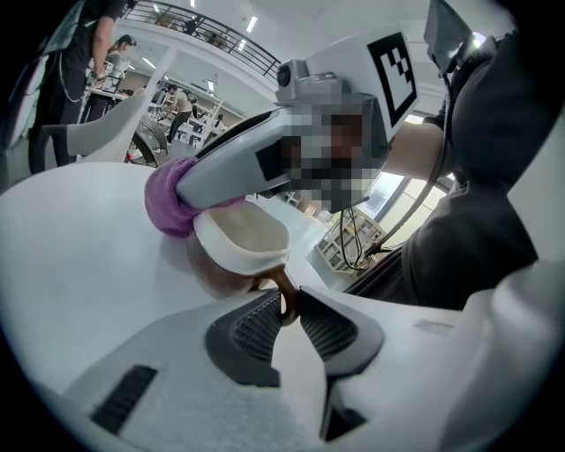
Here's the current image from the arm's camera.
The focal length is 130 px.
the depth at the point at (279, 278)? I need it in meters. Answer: 0.081
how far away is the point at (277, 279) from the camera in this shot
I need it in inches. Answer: 3.2
